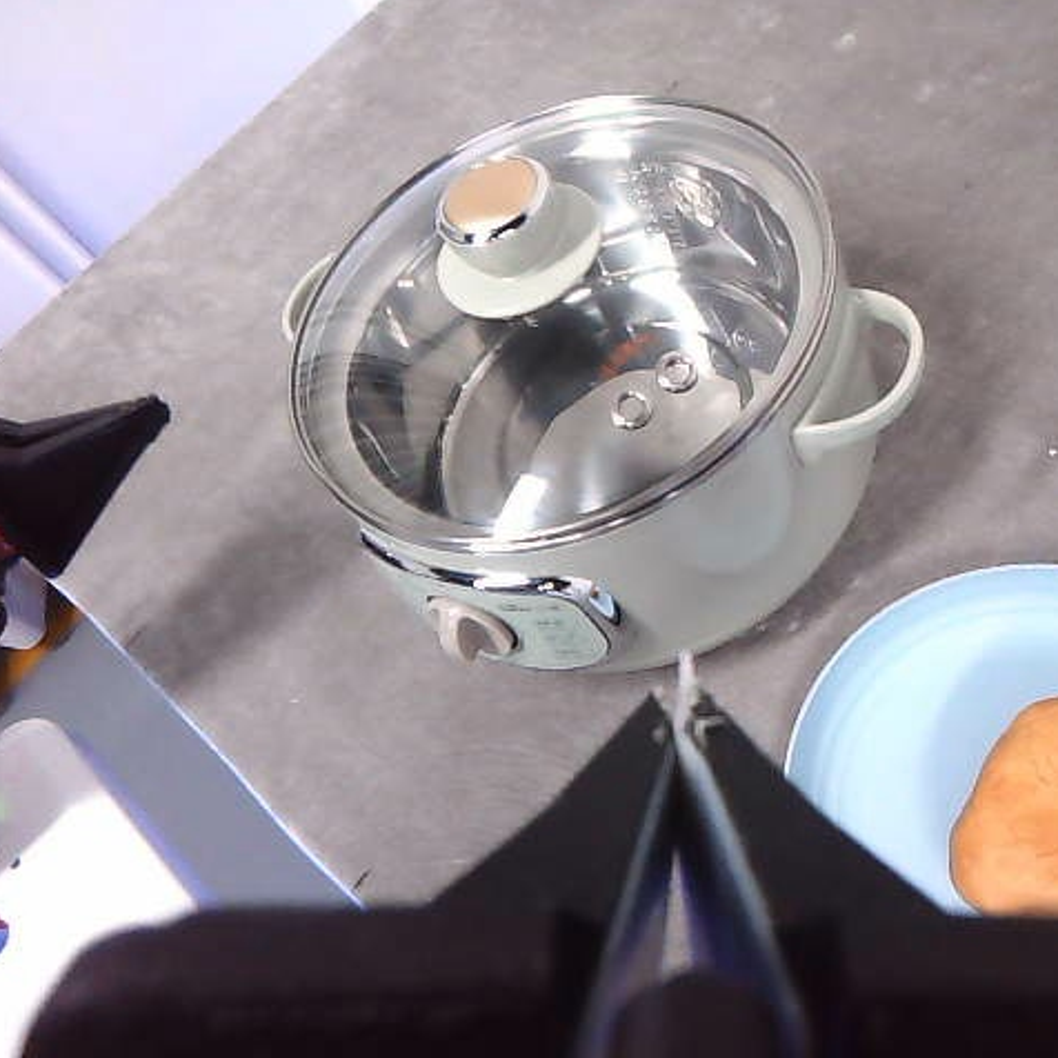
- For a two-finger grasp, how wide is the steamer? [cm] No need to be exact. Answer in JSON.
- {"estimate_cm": 23}
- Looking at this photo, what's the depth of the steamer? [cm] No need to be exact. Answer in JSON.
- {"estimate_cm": 53}
